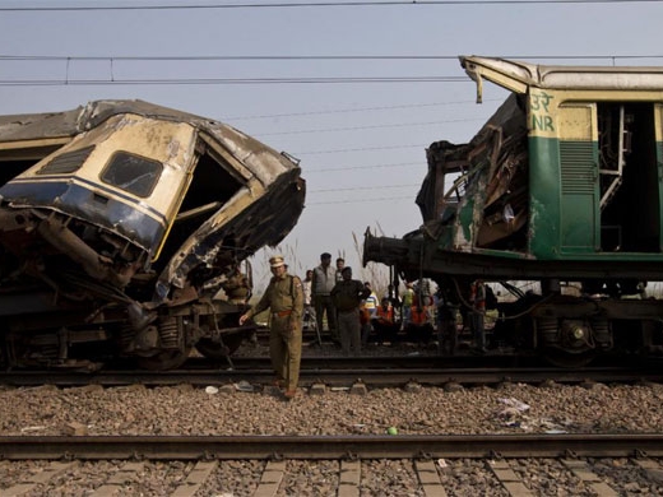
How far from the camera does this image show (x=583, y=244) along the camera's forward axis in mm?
7812

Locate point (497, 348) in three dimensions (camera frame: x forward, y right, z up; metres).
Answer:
(10.49, 2.68, -1.61)

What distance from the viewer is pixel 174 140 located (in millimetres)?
7319

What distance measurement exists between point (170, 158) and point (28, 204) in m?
1.57

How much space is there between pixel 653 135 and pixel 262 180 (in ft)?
15.8

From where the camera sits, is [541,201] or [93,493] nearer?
[93,493]

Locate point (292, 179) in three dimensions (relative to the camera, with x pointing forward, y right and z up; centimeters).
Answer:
(841, -51, 90)

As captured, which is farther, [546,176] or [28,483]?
[546,176]

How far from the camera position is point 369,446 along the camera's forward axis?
5090mm

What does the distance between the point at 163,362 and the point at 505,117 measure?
5444 millimetres

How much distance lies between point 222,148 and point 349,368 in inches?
135

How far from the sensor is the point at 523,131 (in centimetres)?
794

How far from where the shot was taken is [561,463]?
4.94m

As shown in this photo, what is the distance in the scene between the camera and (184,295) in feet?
25.6

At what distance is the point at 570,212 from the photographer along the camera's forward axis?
7820 millimetres

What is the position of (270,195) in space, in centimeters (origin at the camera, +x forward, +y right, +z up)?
(806, -76, 66)

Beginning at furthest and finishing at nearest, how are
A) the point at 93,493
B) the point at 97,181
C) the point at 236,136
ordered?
1. the point at 236,136
2. the point at 97,181
3. the point at 93,493

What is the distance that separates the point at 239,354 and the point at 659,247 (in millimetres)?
6245

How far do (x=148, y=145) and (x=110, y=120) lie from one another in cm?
72

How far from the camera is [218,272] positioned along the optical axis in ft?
28.1

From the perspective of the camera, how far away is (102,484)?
15.0 ft

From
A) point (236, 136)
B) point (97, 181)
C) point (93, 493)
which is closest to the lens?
point (93, 493)

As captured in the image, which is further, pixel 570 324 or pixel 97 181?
pixel 570 324
